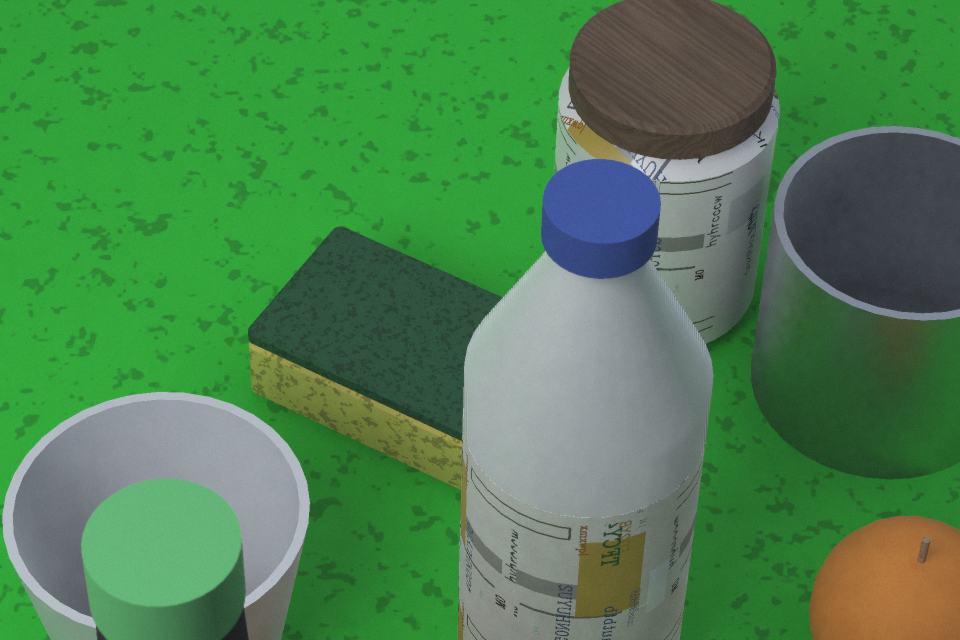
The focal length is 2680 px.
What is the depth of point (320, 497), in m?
0.891
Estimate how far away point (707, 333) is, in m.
0.927
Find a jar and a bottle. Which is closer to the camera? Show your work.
Jar: at (683, 133), depth ≈ 85.3 cm
Bottle: at (583, 429), depth ≈ 70.3 cm
Compare the depths: 70.3 < 85.3
Answer: bottle
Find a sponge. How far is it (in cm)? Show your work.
Position in the image: (373, 350)
Edges: (343, 434), (420, 261)
Size in the image = √((420 − 343)² + (434 − 261)²) = 189 px
Actual size ≈ 6.5 cm
Distance from the camera = focal length × actual size ÷ size in the image = 2680 × 6.5 ÷ 189 = 92.2 cm
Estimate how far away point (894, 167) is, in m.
0.908
